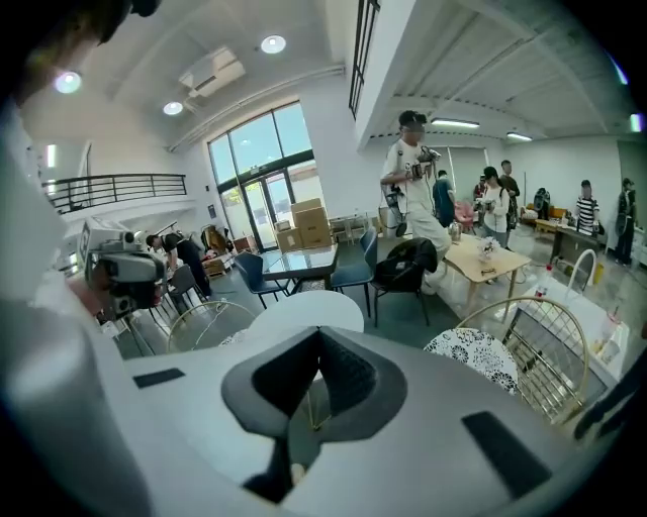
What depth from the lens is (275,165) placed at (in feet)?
13.779

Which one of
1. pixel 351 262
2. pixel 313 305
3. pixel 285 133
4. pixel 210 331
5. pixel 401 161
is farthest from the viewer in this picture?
pixel 285 133

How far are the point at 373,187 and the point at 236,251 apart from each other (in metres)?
4.854

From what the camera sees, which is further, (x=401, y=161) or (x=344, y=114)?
(x=344, y=114)

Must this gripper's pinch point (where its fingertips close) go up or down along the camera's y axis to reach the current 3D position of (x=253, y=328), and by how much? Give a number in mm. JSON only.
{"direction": "down", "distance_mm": 282}

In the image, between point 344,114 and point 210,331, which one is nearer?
point 210,331

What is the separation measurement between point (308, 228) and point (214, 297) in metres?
2.368

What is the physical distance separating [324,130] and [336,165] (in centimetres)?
106.0

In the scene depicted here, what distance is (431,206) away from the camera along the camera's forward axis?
47.56 inches

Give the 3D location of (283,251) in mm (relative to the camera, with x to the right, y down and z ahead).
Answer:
(-795, -58, 3036)

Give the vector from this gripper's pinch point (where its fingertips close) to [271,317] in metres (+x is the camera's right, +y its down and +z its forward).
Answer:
(-0.239, 0.249, 0.575)

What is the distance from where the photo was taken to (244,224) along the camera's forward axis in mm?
4977

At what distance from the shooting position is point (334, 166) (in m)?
3.880

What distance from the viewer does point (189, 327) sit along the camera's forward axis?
1.736m

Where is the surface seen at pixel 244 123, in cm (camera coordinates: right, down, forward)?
(-255.3, -426.9, 371.6)

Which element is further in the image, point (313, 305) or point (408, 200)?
point (408, 200)

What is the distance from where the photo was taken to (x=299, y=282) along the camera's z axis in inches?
67.11

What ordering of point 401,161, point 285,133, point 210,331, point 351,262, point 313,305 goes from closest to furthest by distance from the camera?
point 313,305, point 401,161, point 210,331, point 351,262, point 285,133

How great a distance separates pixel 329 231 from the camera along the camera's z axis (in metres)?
3.072

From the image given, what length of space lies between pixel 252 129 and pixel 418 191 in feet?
17.528

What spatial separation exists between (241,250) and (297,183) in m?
2.930

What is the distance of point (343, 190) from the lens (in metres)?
4.076

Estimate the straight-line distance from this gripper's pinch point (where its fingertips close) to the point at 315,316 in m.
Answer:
0.585

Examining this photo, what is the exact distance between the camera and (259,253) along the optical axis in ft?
17.053

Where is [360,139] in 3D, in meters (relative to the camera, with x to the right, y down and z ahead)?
(0.853, -2.612, 2.932)

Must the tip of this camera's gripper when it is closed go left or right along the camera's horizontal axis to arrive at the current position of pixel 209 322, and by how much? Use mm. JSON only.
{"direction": "left", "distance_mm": 1630}

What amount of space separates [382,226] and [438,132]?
134.66 inches
